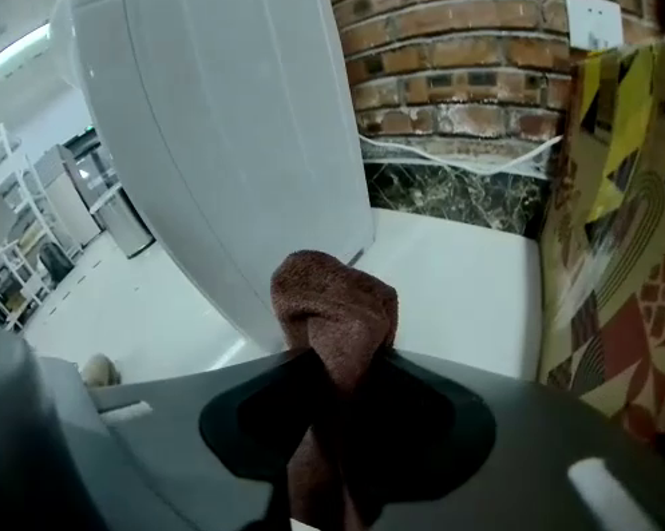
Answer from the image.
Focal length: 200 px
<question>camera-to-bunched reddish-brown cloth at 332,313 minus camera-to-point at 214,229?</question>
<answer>Around -0.076 m</answer>
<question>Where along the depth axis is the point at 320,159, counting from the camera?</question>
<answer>Around 0.231 m</answer>
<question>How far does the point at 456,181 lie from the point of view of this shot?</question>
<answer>Around 0.319 m</answer>
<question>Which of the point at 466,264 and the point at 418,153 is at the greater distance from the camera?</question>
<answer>The point at 418,153</answer>
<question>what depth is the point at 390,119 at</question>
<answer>Around 0.338 m</answer>
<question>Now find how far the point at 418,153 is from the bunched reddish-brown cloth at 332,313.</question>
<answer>Around 0.391 m</answer>
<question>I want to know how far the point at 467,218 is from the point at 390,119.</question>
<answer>Around 0.258 m</answer>
